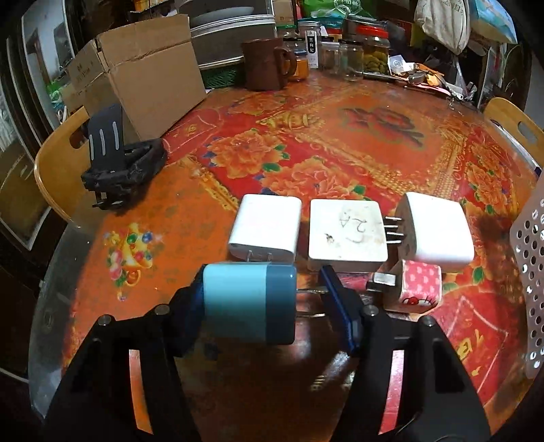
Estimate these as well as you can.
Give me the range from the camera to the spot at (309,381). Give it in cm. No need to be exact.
9
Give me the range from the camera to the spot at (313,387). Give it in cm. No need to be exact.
9
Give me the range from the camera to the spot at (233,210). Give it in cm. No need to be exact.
18
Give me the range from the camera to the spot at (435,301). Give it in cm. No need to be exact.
8
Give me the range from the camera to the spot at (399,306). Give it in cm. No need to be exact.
9
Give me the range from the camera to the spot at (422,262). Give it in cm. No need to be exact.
10
